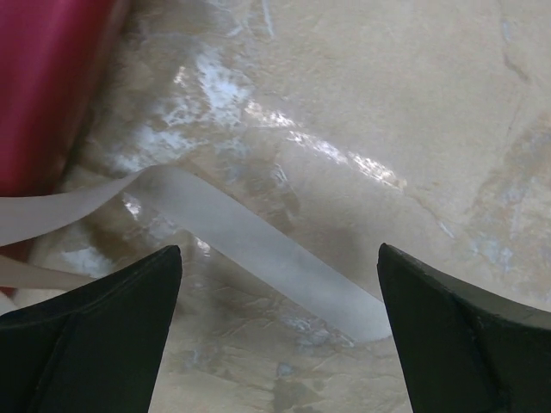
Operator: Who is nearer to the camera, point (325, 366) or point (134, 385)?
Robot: Point (134, 385)
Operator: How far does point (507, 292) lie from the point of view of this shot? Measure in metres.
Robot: 0.183 m
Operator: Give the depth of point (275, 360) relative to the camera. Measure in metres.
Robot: 0.177 m
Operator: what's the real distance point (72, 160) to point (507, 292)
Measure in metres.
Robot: 0.231 m
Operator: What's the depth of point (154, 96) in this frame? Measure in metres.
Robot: 0.151 m
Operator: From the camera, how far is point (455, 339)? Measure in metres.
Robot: 0.083 m
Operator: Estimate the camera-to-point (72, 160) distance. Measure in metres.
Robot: 0.152 m
